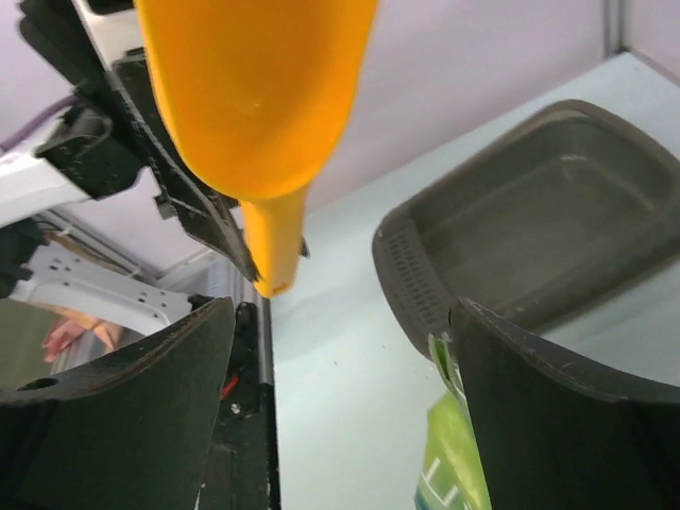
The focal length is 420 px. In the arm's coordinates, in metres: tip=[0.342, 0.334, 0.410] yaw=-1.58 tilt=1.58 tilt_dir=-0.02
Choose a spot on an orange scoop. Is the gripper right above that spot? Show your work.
Orange scoop: at (253, 77)
Where the gripper would land: (446, 423)
Gap right in the image: about 0.007 m (measured parallel to the ground, though from here the point appears left of the landing spot)
Gap up in the image: about 0.031 m
Image right, in the arm's axes = (cos(yaw), sin(yaw)) = (cos(-1.58), sin(-1.58)) = (-0.009, -1.000)
Image up, in the arm's axes = (-sin(yaw), cos(yaw)) = (1.000, -0.009)
Move = gap right * image right + gap up * image up = 0.007 * (-0.009, -1.000) + 0.031 * (1.000, -0.009) = (0.031, -0.007) m
New position = tip + move = (0.342, 0.334) + (0.031, -0.007) = (0.373, 0.327) m
Distance to move = sqrt(0.031^2 + (-0.007)^2) = 0.032 m
Lined up (within 0.02 m)? 0.032 >= 0.02, so no
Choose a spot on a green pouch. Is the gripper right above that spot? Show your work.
Green pouch: at (452, 483)
Where the gripper would land: (446, 423)
Gap right in the image: about -0.009 m
Gap up in the image: about -0.029 m
Image right, in the arm's axes = (cos(yaw), sin(yaw)) = (cos(-1.58), sin(-1.58)) = (-0.009, -1.000)
Image up, in the arm's axes = (-sin(yaw), cos(yaw)) = (1.000, -0.009)
Move = gap right * image right + gap up * image up = -0.009 * (-0.009, -1.000) + (-0.029) * (1.000, -0.009) = (-0.029, 0.009) m
New position = tip + move = (0.342, 0.334) + (-0.029, 0.009) = (0.313, 0.343) m
Distance to move = sqrt((-0.029)^2 + 0.009^2) = 0.030 m
Lined up (within 0.02 m)? 0.030 >= 0.02, so no
